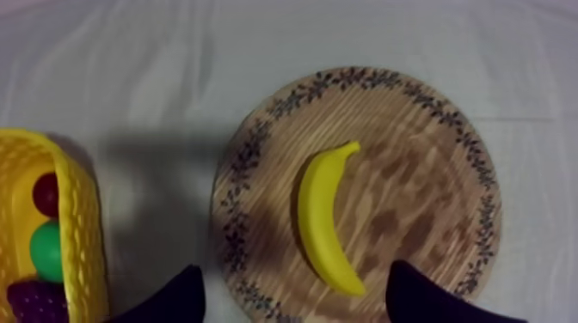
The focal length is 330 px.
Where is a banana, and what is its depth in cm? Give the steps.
Pixel: (322, 219)
Opposite edges: (327, 149), (332, 288)
Span in the image = sqrt((332 - 327)^2 + (288 - 149)^2) = 139 px
Physical span: about 14.6 cm
Depth = focal length * physical span / span in the image = 330 * 14.6 / 139 = 34.7 cm
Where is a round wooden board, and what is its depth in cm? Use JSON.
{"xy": [414, 215], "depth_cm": 36.1}
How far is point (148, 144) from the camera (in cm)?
35.5
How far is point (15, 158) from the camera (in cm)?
29.1
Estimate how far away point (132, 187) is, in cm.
34.9
